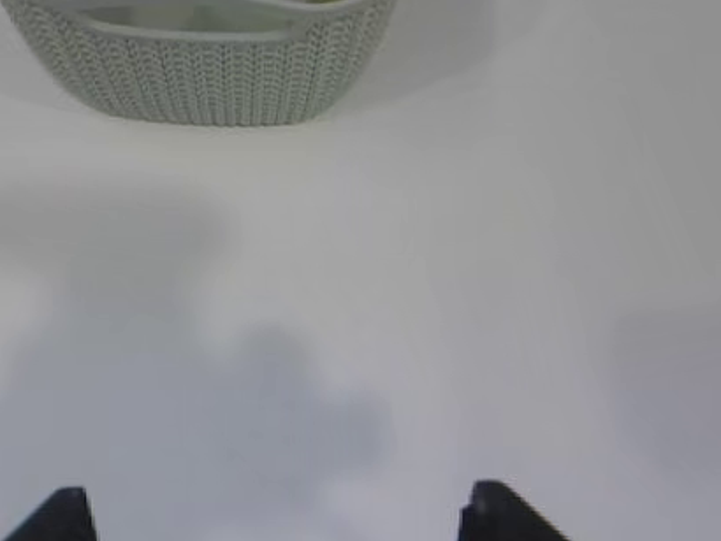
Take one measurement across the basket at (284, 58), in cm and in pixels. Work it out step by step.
Actual span ≈ 12.8 cm
Opposite edges: (21, 33), (382, 33)
Apparent span = 382 - 21 = 361 px
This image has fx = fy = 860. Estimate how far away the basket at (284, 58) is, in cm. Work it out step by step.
Distance from the camera = focal length × actual span / apparent span = 860 × 12.8 / 361 = 30.5 cm
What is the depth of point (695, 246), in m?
0.346
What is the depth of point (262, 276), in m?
0.339
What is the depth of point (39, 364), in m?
0.326
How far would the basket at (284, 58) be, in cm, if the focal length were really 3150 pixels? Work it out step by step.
Distance from the camera = focal length × actual span / apparent span = 3150 × 12.8 / 361 = 111.7 cm
